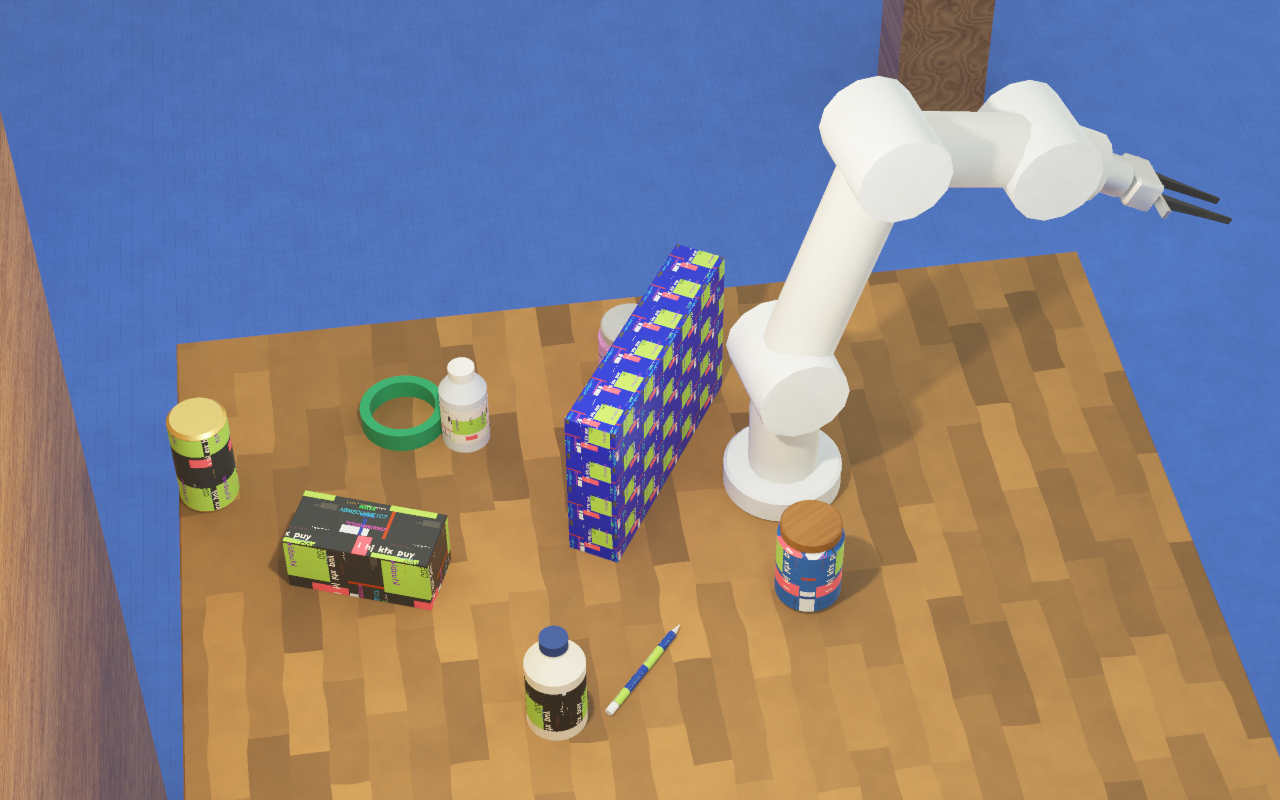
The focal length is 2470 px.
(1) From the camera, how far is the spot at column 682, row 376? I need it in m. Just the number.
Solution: 2.72
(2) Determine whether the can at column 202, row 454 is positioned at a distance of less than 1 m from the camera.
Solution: No.
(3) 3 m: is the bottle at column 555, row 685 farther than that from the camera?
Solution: No.
